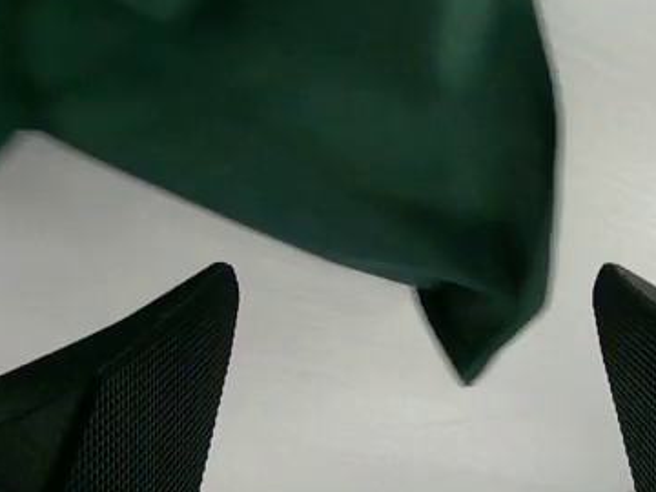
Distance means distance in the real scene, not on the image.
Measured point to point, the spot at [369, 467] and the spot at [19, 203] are 16.3 cm apart.
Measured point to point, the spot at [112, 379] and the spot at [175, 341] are 2.2 cm apart.
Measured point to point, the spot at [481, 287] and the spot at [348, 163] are 6.3 cm apart.
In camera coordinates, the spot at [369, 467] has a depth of 29.4 cm.
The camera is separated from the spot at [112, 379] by 9.5 cm.
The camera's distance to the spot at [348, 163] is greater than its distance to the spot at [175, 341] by 10.0 cm.
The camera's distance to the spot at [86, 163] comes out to 22.5 cm.
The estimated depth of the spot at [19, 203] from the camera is 23.1 cm.
